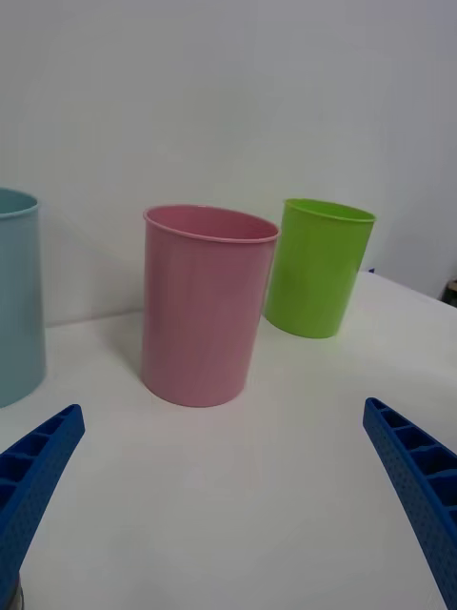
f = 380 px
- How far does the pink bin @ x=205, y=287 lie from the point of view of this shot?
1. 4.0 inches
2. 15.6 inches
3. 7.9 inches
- 2.
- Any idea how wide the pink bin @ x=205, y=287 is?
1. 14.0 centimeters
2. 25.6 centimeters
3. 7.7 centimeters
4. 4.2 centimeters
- 1.
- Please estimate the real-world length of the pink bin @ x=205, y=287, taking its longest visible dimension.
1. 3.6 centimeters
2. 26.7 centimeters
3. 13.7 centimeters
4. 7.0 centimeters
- 2.
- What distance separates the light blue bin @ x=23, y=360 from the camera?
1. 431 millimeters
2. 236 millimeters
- 1.
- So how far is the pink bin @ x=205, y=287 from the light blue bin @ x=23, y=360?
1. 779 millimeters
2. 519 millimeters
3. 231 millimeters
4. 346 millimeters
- 3.
